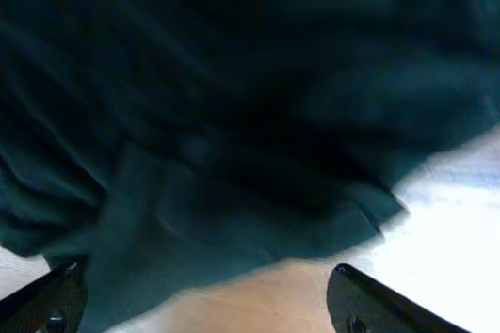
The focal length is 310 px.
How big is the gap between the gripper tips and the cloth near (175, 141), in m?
0.067
